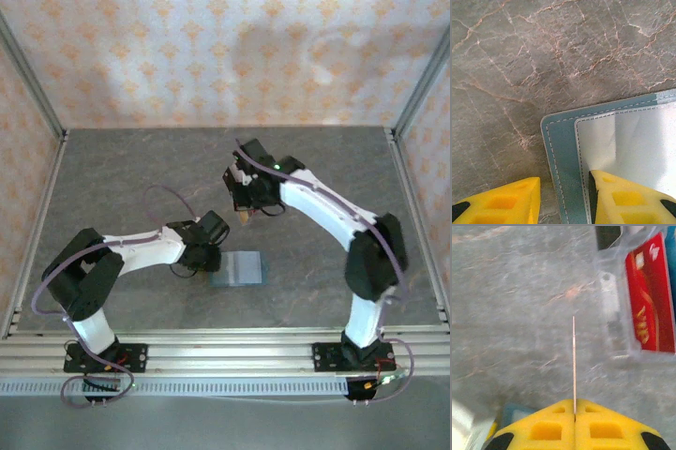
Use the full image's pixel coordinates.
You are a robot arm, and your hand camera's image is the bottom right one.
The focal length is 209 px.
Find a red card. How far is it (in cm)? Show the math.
Pixel: (651, 295)
Endpoints: (643, 244), (657, 351)
Span in pixels = sqrt((657 - 643)**2 + (351 - 244)**2) = 108 px
Real span ~ 8.3 cm
Depth = focal length * real span / span in pixels = 209 * 8.3 / 108 = 16.1 cm
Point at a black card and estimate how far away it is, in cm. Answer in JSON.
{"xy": [606, 226], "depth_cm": 19.4}
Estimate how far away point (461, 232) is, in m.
0.251
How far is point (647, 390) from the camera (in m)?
0.218
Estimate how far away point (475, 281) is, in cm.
25.1
